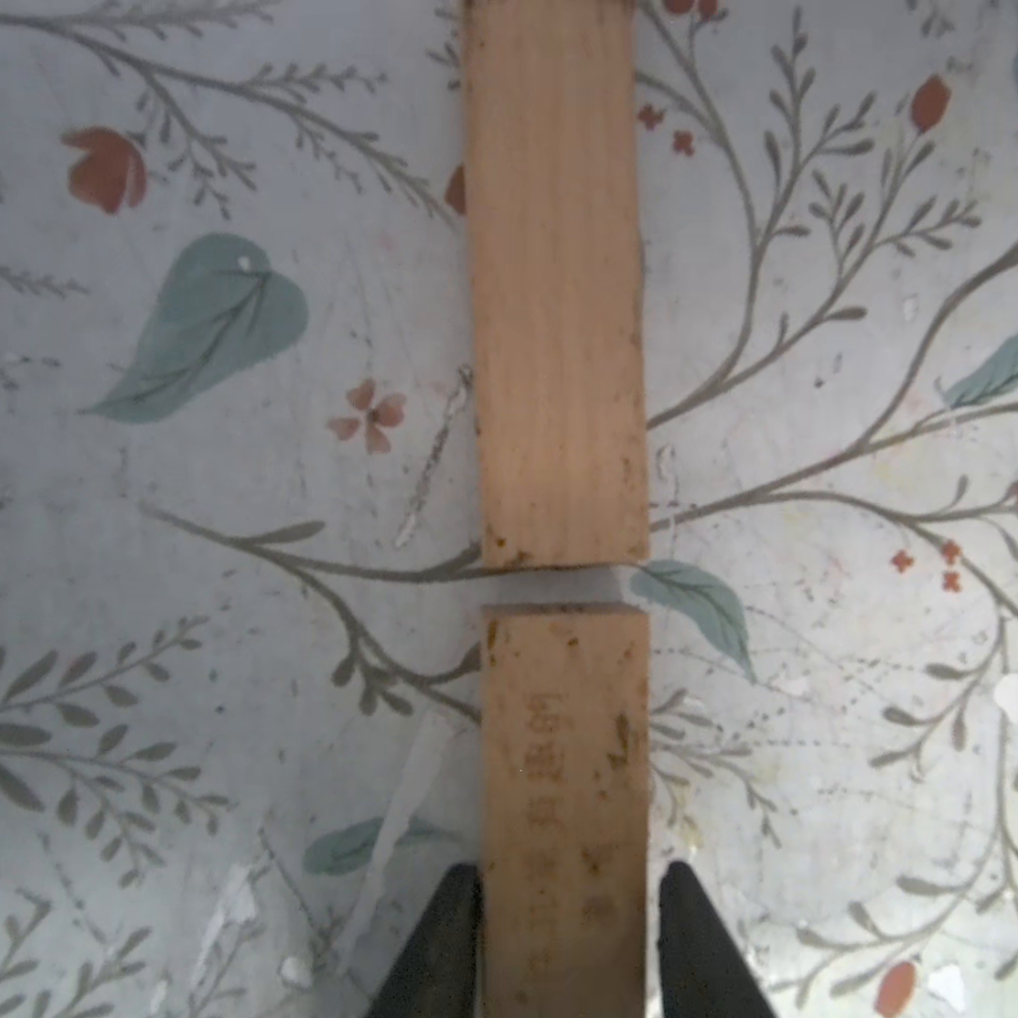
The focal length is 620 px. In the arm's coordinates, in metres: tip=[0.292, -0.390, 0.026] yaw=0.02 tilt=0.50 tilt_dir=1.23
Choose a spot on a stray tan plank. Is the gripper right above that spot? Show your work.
Stray tan plank: pixel (542, 901)
Where the gripper would land: (565, 894)
Error right in the image ≈ -0.005 m
Error up in the image ≈ 0.006 m
Image right, in the arm's axes = (cos(yaw), sin(yaw)) = (cos(0.02), sin(0.02)) = (1.000, 0.020)
Image up, in the arm's axes = (-sin(yaw), cos(yaw)) = (-0.020, 1.000)
Move = error right · image right + error up · image up = -0.005 · (1.000, 0.020) + 0.006 · (-0.020, 1.000) = (-0.005, 0.006) m
Goal = tip + move = (0.292, -0.390) + (-0.005, 0.006) = (0.287, -0.384) m
Distance to move = √((-0.005)² + 0.006²) = 0.008 m
Lined up (within 0.02 m)? 0.008 < 0.02, so yes
